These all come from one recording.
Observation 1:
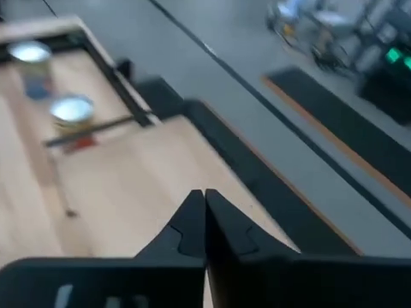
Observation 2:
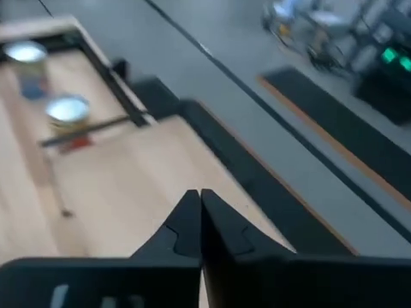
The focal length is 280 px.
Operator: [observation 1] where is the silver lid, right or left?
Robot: left
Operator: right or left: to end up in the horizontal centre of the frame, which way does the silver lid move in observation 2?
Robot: right
